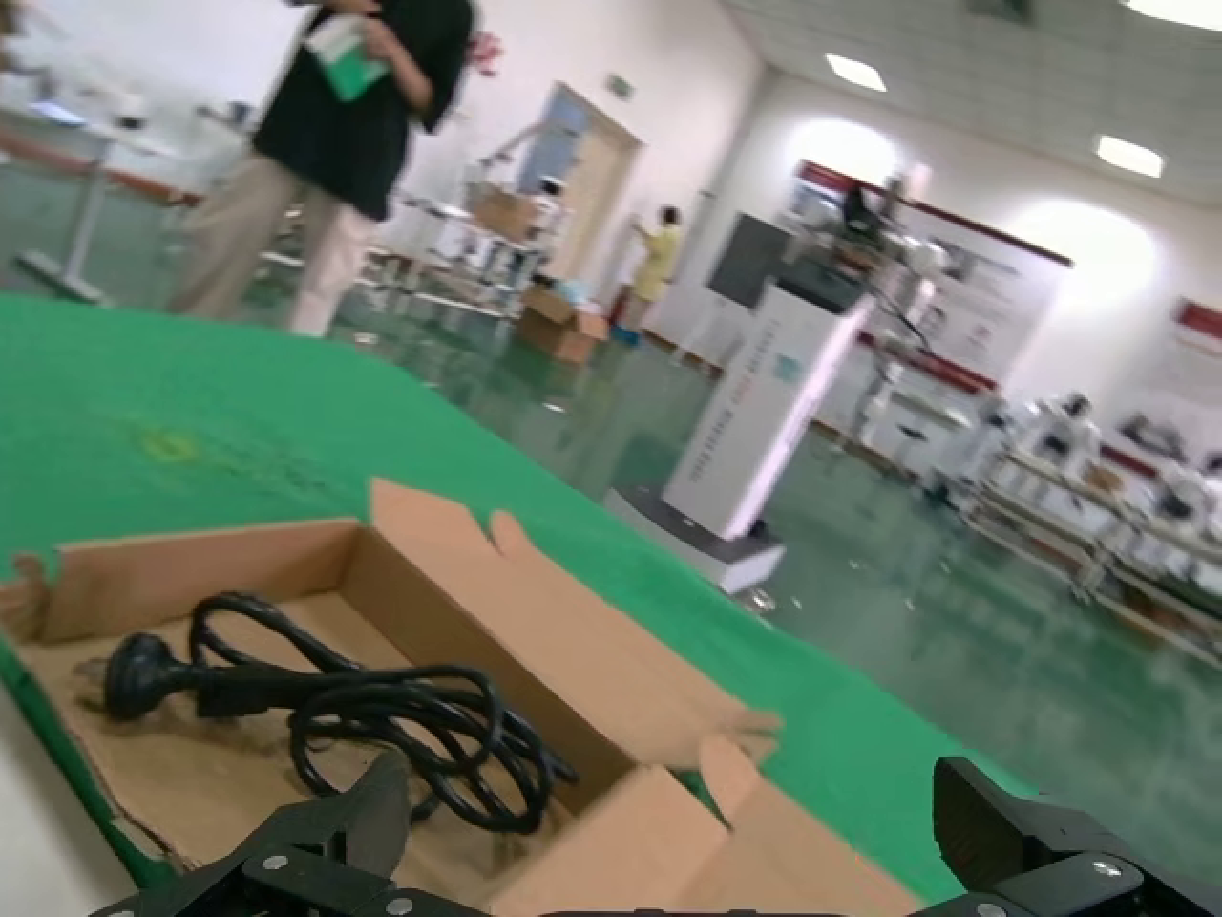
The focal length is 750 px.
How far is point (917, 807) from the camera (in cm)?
56.4
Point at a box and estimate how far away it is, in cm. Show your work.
Location: (558, 329)
Endpoints: (525, 309), (596, 346)
Span in the image = √((596 − 525)² + (346 − 309)²) = 80 px
Physical span ≈ 58.5 cm
Depth = focal length × physical span ÷ span in the image = 750 × 58.5 ÷ 80 = 548.4 cm
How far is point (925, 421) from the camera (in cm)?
602.3
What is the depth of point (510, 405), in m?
3.78
